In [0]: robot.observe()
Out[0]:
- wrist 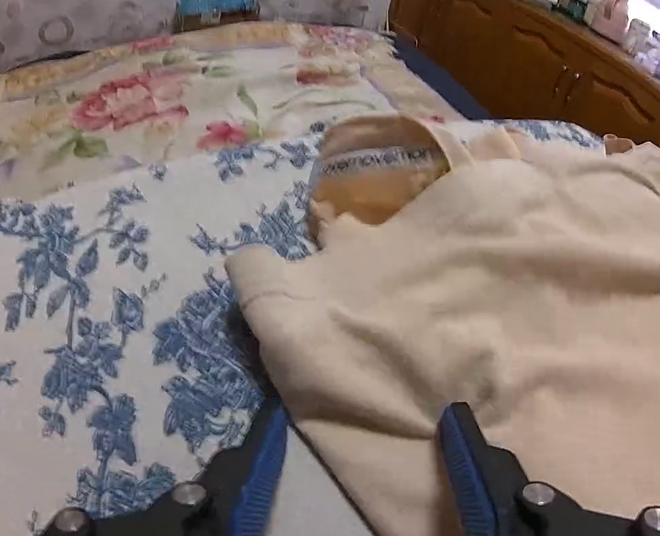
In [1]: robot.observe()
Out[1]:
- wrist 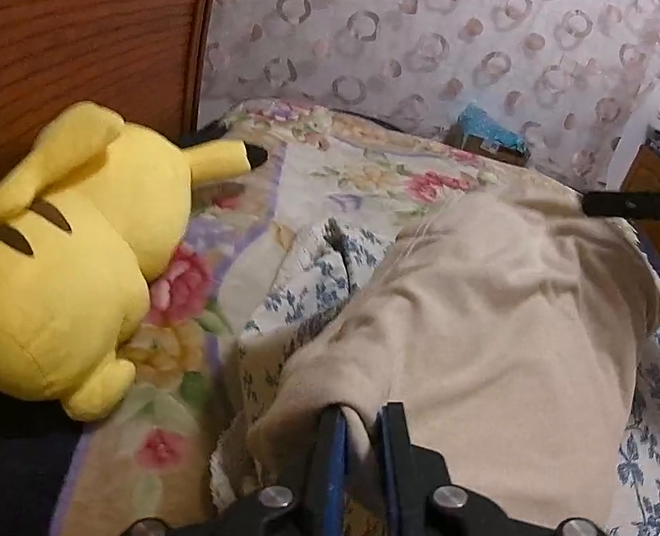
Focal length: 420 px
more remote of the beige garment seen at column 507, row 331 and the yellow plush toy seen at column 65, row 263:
the yellow plush toy
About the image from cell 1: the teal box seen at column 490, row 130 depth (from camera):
179.2 cm
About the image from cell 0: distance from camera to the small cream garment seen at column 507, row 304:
12.8 cm
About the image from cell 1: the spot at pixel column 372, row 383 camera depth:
11.3 cm
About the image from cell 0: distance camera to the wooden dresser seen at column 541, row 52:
118.1 cm
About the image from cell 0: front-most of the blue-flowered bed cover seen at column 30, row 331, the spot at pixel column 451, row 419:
the spot at pixel column 451, row 419
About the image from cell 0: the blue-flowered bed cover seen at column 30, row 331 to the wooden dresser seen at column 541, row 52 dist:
155.5 cm
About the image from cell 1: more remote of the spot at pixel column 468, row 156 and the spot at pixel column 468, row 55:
the spot at pixel column 468, row 55
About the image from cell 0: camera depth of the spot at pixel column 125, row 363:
12.9 cm
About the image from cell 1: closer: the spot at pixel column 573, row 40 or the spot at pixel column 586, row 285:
the spot at pixel column 586, row 285
